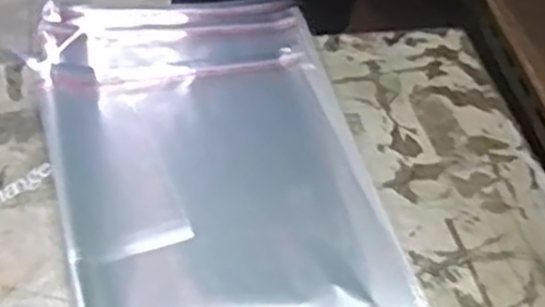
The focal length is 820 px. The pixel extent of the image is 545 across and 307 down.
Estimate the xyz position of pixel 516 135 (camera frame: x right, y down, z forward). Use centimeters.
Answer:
(27.4, -2.0, 94.1)

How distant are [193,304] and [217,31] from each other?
36.4cm

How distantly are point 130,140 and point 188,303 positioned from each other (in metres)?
0.191

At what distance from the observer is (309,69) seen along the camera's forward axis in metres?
0.917

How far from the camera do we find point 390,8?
1.559 metres

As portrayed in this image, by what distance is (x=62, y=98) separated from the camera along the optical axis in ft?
2.736

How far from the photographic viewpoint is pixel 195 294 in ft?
2.395

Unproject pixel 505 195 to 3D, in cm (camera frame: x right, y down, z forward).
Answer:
(24.5, 4.5, 87.9)

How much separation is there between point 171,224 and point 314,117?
21.4 centimetres

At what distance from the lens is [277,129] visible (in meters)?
0.874

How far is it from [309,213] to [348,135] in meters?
0.125

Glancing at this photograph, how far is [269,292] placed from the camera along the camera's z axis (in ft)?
2.431

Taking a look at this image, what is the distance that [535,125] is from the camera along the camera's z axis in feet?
3.047

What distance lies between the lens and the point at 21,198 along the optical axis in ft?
2.511

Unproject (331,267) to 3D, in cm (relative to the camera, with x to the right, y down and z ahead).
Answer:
(5.4, 10.5, 75.8)

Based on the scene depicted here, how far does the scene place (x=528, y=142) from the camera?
941mm
